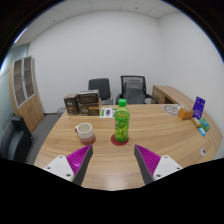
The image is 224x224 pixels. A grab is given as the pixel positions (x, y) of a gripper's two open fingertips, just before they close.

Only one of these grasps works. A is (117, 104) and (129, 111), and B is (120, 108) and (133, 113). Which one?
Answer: A

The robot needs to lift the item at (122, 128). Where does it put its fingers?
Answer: [[116, 105], [129, 110]]

